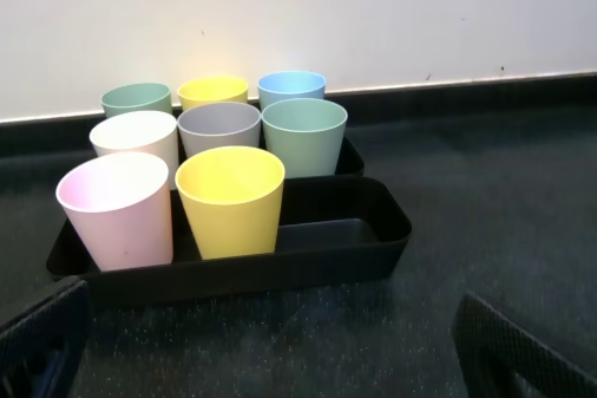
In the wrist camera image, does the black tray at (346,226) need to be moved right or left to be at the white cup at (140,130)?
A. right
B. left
B.

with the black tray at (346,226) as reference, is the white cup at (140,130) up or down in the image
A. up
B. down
A.

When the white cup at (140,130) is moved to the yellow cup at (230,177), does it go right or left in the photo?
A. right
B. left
A.

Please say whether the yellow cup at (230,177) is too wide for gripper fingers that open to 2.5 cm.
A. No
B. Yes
B.

